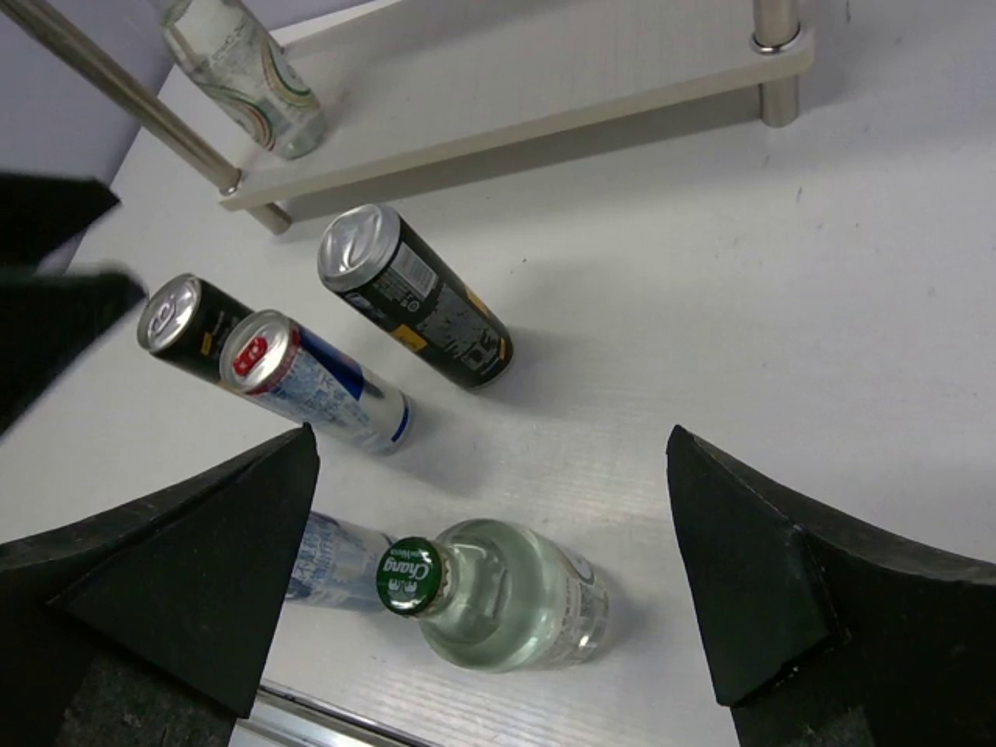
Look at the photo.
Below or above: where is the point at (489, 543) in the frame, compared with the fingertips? Below
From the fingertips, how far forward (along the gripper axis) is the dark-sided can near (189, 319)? About 6.9 in
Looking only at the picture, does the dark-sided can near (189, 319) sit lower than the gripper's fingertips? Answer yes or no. No
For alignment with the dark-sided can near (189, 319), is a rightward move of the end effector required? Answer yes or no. No
